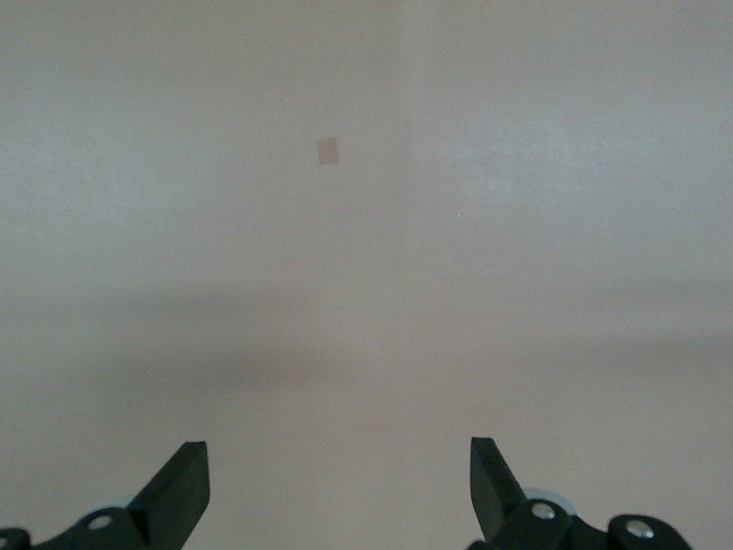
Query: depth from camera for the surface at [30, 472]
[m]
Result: 0.585
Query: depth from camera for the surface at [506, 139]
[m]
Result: 0.525
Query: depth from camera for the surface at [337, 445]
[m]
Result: 0.584
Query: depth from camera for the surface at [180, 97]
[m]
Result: 0.515
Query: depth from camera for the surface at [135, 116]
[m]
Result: 0.518
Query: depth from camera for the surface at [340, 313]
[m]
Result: 0.557
